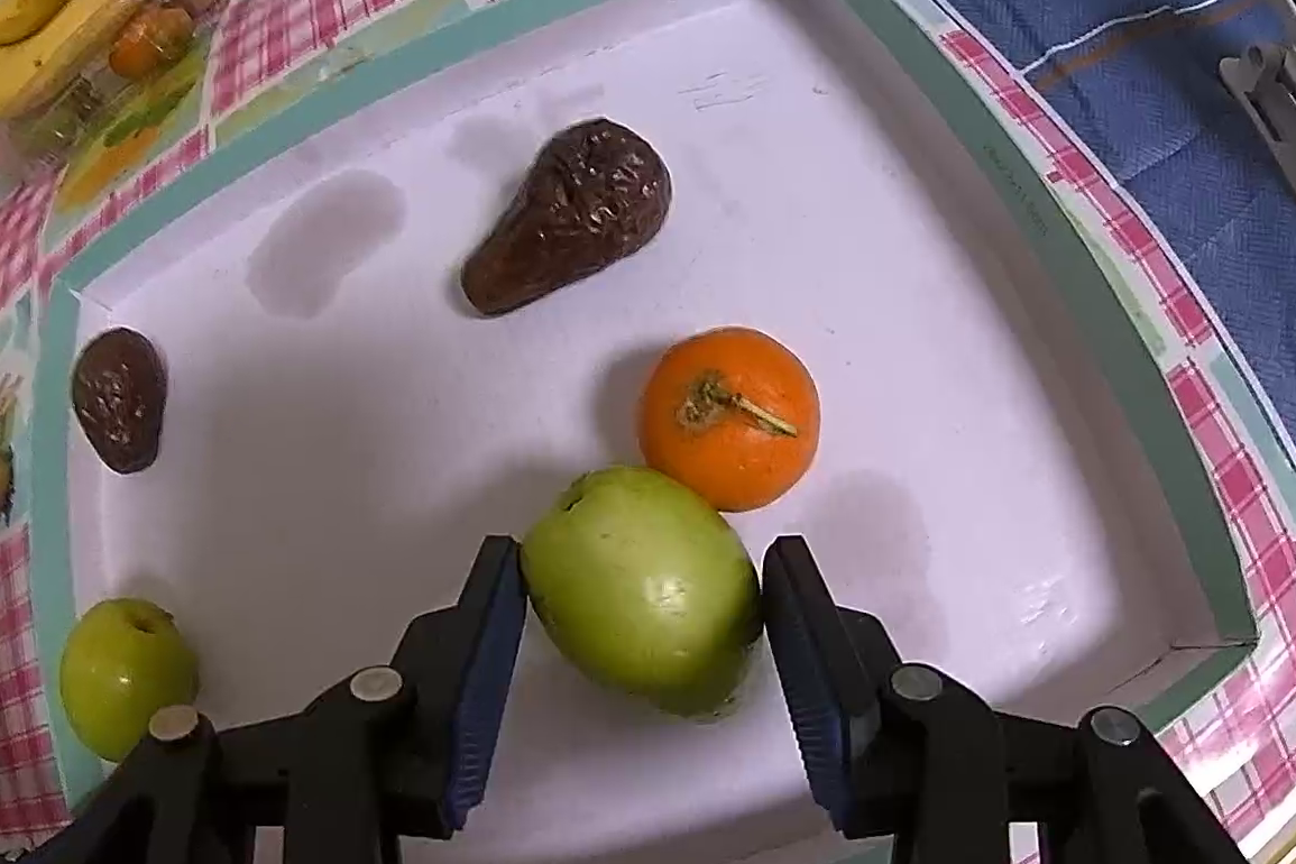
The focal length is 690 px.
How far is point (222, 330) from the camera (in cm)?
19.2
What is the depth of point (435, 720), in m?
0.07
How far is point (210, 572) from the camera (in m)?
0.16
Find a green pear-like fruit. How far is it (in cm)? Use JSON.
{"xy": [644, 587], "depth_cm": 10.0}
